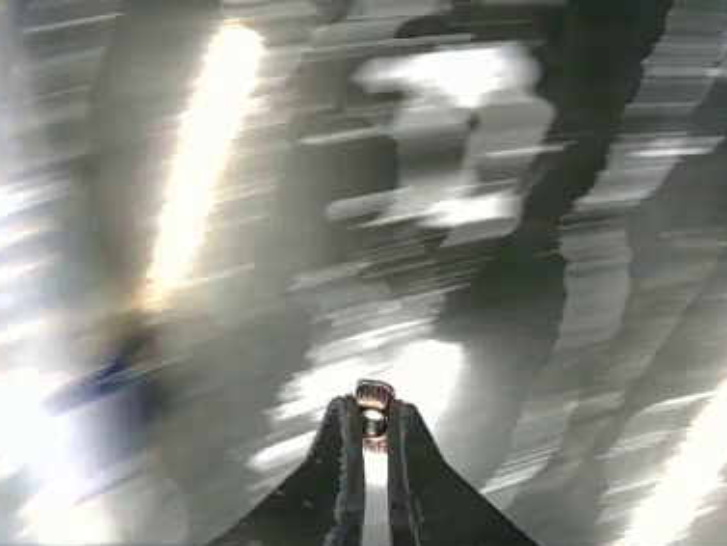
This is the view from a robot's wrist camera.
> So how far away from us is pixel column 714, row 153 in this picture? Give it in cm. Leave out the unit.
16.5
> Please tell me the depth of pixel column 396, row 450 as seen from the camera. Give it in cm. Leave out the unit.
11.1
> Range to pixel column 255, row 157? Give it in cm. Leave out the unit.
18.2
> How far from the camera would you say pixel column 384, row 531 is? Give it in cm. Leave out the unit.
8.2
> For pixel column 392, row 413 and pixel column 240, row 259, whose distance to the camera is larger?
pixel column 240, row 259
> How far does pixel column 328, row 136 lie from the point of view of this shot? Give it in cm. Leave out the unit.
17.8
